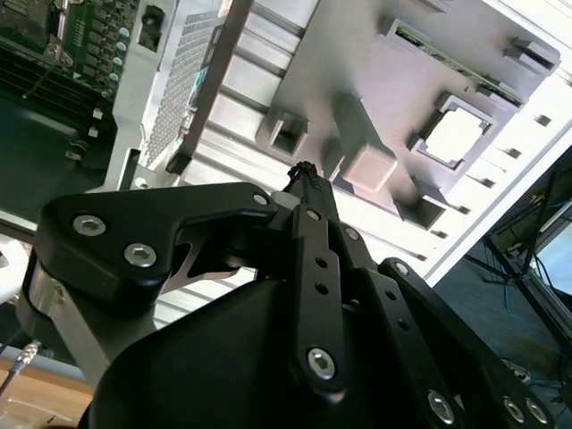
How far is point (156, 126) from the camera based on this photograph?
0.229 meters

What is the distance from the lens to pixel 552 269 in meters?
1.335

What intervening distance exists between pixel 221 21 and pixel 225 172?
0.156m

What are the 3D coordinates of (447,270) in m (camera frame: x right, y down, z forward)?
(0.211, 0.076, 0.458)

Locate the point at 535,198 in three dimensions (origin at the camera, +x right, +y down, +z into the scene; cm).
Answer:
(93.0, -4.8, 129.7)

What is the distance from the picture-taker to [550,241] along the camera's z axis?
1.265 meters

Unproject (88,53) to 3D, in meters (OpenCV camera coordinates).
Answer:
(-0.177, -0.143, 0.316)

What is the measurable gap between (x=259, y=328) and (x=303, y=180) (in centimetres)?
9.3

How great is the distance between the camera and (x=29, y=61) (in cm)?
32.1

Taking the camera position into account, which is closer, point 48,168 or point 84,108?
point 48,168

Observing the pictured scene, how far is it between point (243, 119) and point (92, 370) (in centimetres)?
32.0

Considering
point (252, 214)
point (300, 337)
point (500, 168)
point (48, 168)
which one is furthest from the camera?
point (500, 168)

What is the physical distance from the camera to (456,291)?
1562mm

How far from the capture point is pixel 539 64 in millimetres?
298

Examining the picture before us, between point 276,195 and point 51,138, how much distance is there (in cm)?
29.9

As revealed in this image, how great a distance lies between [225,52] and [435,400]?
31.6 centimetres

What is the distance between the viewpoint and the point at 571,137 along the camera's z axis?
1.182 ft

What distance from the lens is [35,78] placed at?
328mm

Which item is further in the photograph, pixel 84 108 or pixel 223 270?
pixel 84 108

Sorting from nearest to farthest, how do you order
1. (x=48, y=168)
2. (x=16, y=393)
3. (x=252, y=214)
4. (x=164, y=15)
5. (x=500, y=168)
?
(x=252, y=214) < (x=164, y=15) < (x=48, y=168) < (x=500, y=168) < (x=16, y=393)

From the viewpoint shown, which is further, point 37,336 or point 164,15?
point 164,15

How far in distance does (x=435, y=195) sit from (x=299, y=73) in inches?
7.23

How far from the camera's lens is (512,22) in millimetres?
303
